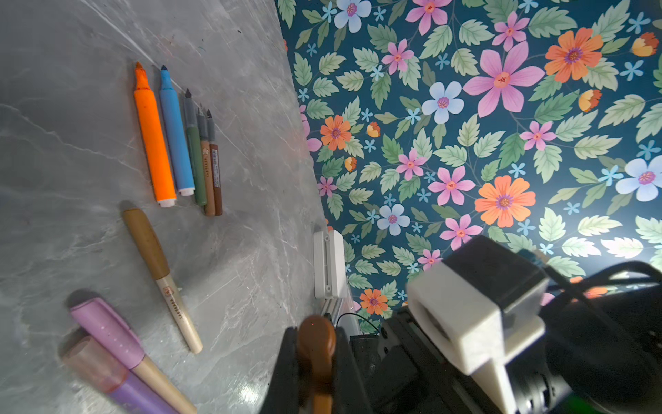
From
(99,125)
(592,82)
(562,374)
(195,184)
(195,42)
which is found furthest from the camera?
(592,82)

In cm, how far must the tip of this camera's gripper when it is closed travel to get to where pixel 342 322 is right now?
57.4

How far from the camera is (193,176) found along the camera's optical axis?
0.25m

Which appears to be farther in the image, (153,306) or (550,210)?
(550,210)

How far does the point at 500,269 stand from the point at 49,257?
248mm

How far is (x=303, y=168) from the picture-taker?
1.825 ft

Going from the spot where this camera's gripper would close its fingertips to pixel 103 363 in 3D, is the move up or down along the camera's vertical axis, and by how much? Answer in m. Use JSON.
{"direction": "down", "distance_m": 0.044}

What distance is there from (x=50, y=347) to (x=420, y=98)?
0.68 meters

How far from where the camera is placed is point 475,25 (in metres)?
0.50

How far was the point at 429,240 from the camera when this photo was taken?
0.65 meters

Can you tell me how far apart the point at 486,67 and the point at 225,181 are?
596 mm

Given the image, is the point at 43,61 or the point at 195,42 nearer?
the point at 43,61

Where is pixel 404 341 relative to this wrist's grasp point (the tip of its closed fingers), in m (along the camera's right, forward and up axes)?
(0.059, 0.062, -0.032)

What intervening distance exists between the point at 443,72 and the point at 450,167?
0.21m

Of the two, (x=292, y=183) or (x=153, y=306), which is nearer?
(x=153, y=306)

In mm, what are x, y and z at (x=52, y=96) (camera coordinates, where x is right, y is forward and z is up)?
(-181, 157, 72)

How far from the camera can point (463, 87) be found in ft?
1.75

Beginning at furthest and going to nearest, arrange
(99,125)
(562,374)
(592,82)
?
1. (592,82)
2. (99,125)
3. (562,374)

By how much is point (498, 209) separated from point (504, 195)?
35 millimetres

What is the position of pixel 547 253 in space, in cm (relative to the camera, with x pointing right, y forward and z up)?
(56.2, 56.3, -10.0)

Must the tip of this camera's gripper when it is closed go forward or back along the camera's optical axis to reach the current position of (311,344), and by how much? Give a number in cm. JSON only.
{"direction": "back", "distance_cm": 1.8}

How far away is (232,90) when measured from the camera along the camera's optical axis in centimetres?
34.6

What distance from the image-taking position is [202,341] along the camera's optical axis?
234mm

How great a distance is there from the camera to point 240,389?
27.2 centimetres

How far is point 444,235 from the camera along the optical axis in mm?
631

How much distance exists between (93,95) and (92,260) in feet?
0.39

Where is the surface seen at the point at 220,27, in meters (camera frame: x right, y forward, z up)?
(-0.144, 0.342, 0.252)
